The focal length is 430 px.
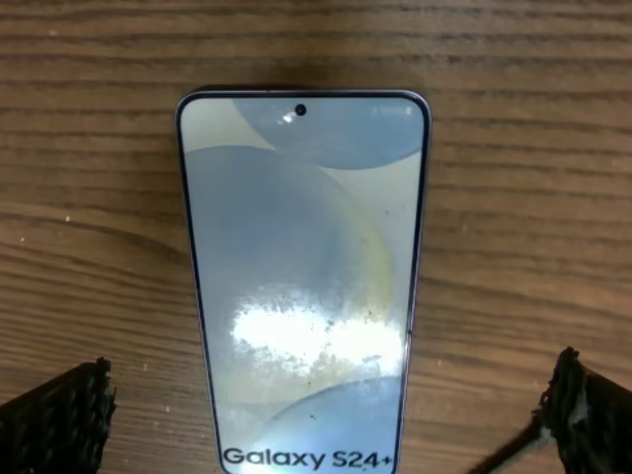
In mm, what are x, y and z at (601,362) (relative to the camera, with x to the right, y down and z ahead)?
(112, 49, 165)

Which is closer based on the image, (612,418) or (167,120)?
(612,418)

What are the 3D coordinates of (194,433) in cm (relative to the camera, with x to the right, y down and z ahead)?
(-5.2, 8.5, 18.4)

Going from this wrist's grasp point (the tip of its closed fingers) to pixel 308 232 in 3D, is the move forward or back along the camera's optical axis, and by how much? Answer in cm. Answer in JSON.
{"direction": "forward", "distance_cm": 4.0}

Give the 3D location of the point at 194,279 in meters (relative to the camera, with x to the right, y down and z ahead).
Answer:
(-0.044, 0.015, 0.155)

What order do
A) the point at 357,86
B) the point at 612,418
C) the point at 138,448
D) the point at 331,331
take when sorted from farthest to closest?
the point at 138,448 > the point at 331,331 > the point at 357,86 > the point at 612,418

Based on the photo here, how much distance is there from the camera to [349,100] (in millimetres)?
121

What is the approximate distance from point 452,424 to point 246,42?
0.542 ft

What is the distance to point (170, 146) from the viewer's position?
0.14 m

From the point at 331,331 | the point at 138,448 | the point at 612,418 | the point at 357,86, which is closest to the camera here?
the point at 612,418

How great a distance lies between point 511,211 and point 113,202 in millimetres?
134

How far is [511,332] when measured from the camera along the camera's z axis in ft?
0.53

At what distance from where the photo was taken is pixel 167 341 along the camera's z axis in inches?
6.51

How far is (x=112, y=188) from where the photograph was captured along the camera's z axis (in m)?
0.14

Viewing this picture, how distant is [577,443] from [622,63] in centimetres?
10.8

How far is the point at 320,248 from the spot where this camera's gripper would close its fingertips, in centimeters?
5.2

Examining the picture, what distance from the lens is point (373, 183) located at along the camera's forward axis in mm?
130

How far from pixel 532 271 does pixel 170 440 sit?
16.3 centimetres

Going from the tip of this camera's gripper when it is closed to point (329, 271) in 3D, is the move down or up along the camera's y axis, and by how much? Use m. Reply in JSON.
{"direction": "up", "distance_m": 0.022}

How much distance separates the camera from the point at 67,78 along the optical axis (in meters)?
0.13

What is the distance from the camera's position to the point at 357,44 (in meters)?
0.12

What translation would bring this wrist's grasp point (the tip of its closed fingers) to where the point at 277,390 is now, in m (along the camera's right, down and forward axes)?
(-0.014, 0.023, 0.064)

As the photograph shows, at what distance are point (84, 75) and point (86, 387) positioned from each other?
0.10 m

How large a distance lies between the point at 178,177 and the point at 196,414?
10.2 centimetres

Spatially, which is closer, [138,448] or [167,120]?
[167,120]

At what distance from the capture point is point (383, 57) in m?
0.12

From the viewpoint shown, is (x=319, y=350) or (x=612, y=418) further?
(x=319, y=350)
